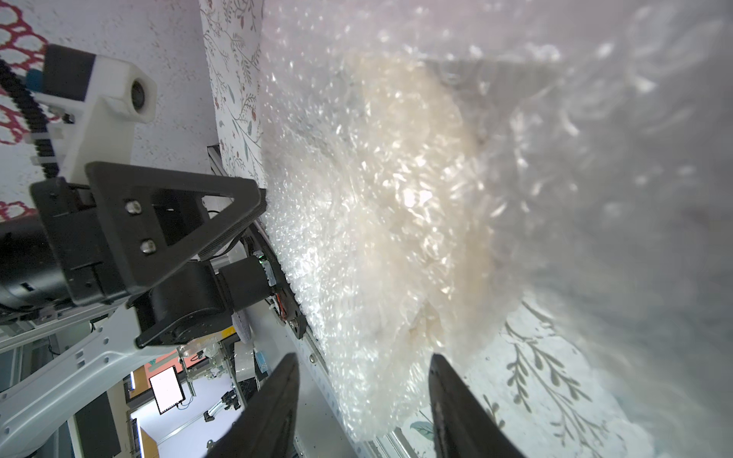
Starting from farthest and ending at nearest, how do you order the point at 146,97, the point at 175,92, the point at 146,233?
the point at 175,92, the point at 146,97, the point at 146,233

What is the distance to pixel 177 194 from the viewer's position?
138 millimetres

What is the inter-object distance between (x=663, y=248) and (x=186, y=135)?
63.9 centimetres

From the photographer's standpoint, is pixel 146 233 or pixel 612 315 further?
pixel 146 233

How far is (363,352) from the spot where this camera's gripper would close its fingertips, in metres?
0.036

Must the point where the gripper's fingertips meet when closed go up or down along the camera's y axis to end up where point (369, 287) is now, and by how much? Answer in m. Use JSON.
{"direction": "up", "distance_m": 0.021}

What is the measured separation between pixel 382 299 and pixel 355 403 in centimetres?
5.6

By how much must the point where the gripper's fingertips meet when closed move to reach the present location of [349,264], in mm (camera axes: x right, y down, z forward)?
(-8, -31, 42)

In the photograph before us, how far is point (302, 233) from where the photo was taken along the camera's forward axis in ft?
0.570

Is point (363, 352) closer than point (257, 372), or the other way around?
point (363, 352)

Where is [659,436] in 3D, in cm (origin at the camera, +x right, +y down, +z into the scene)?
(10.1, 6.8, 8.8)

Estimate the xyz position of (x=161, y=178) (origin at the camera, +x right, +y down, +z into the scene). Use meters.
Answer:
(-0.105, -0.022, 0.133)

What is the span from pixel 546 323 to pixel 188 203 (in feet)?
0.601

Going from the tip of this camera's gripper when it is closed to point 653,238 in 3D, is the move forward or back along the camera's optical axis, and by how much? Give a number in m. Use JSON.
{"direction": "back", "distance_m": 0.018}

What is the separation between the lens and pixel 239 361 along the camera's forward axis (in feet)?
2.275

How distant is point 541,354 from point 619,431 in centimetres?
3.1

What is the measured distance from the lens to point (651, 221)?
0.076 metres

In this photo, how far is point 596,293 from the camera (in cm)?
9.1

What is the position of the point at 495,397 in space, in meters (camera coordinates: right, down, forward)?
(0.070, 0.086, 0.136)

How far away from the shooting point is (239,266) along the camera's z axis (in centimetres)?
34.1

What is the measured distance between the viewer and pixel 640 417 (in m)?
0.090

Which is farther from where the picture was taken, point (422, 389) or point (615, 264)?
point (422, 389)

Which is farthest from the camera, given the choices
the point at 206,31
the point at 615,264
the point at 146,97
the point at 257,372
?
the point at 257,372

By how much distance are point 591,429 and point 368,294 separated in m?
0.104

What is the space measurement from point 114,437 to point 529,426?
101.4 centimetres

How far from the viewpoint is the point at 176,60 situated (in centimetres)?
43.6

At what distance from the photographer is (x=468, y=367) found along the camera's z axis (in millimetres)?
142
